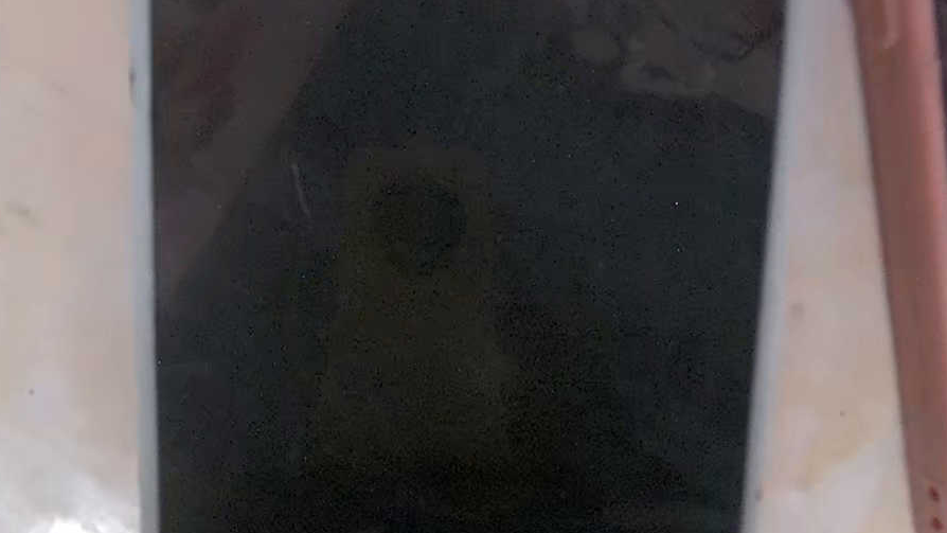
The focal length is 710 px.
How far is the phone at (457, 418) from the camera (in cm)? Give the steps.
Real size ≈ 7.1 cm
Edge pixels: (143, 416), (759, 421)
Apparent size = √((759 - 143)² + (421 - 416)²) = 616 px
Distance from the camera = focal length × real size / apparent size = 710 × 7.1 / 616 = 8.2 cm
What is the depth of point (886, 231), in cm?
9.6
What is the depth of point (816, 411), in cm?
10.2
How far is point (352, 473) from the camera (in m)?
0.081
